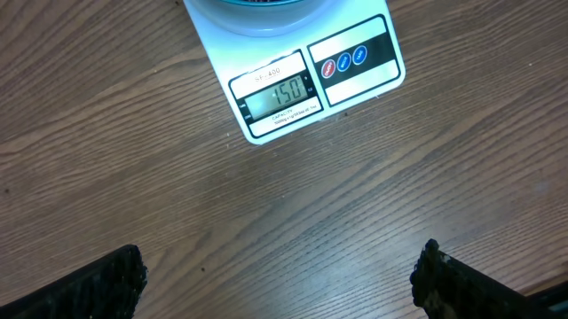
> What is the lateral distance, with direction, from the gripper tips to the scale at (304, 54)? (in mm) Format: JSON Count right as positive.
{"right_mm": 17}
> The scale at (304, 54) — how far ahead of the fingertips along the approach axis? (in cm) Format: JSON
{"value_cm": 18.8}
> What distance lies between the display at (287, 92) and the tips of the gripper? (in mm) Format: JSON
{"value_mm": 182}
